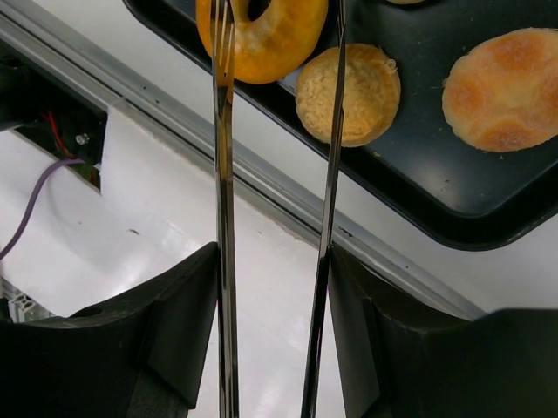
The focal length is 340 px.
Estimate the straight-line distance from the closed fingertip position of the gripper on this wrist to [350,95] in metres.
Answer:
0.113

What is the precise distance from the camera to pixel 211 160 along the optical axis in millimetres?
327

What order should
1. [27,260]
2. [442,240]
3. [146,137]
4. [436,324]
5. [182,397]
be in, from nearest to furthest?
[436,324], [182,397], [442,240], [146,137], [27,260]

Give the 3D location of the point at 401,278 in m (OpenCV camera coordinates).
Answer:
(0.103, 0.065, 0.307)

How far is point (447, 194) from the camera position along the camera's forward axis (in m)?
0.251

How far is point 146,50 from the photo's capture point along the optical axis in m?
0.291

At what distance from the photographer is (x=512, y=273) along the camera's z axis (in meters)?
0.262

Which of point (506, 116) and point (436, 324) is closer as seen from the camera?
point (436, 324)

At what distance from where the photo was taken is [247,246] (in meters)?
0.351

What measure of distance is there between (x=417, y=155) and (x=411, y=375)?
0.214 metres

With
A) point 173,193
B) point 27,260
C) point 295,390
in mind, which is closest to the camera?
point 173,193

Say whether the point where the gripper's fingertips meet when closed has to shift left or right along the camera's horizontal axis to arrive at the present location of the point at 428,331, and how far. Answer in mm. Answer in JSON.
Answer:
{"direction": "right", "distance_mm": 23}

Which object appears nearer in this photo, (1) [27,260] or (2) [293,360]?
(2) [293,360]

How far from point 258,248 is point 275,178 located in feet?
0.265

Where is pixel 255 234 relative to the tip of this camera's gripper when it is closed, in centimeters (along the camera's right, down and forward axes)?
(-2.5, 0.9, 18.9)

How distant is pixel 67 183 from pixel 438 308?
17.53 inches

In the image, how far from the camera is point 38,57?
337 millimetres

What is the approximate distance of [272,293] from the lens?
14.61 inches

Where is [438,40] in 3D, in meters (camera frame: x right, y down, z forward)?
(0.093, -0.101, 0.206)

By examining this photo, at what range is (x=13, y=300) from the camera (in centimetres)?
67.2

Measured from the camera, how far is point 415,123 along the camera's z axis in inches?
9.27

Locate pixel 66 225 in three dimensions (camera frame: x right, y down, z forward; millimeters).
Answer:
(-309, 27, 476)

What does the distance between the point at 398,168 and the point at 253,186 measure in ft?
0.432

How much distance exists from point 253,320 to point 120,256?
0.668ft

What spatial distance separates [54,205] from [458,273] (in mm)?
495

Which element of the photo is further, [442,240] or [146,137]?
[146,137]

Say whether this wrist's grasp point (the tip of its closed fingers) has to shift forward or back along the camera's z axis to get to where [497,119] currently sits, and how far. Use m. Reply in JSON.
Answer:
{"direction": "forward", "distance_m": 0.036}
